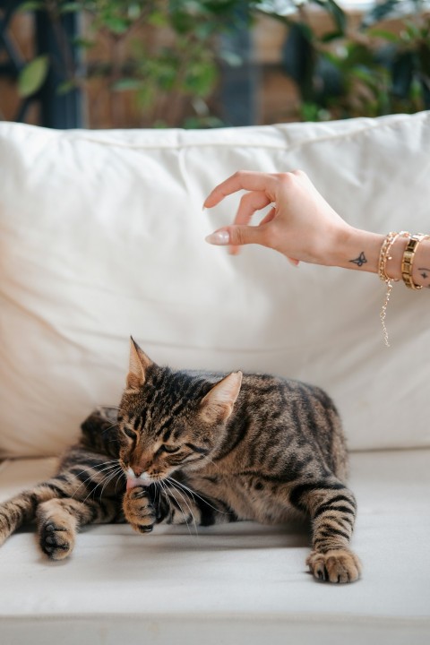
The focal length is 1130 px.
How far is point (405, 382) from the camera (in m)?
1.38
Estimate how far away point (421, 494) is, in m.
1.26
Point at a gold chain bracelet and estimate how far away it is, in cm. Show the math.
Position in the image: (387, 278)
Edge pixels: (386, 346), (391, 231)
Apparent span = √((391 - 386)² + (346 - 231)²) = 115 px
True span ≈ 13.0 cm
Distance from the camera = focal length · true span / apparent span = 1130 · 13.0 / 115 = 127.7 cm
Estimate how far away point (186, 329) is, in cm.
137.5
